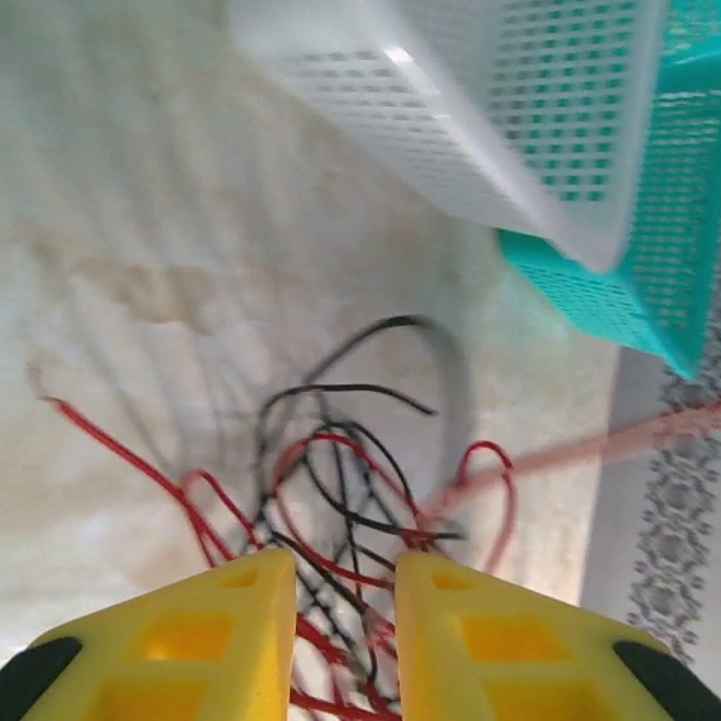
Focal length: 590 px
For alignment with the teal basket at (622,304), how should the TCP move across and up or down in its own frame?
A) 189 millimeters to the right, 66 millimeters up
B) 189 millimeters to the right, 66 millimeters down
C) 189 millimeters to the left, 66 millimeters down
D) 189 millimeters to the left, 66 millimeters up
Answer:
B) 189 millimeters to the right, 66 millimeters down
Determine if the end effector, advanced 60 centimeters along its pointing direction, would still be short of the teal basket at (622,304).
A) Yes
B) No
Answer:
B) No
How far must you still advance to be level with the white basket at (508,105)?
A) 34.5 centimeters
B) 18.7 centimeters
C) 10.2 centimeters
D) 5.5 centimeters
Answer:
A) 34.5 centimeters
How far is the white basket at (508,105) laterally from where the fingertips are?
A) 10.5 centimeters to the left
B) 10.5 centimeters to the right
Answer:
B) 10.5 centimeters to the right
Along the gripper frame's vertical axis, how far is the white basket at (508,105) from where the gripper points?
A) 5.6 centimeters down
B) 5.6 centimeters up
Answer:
B) 5.6 centimeters up
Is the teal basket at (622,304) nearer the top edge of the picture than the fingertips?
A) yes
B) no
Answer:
A) yes
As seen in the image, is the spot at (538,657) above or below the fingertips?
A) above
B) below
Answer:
B) below
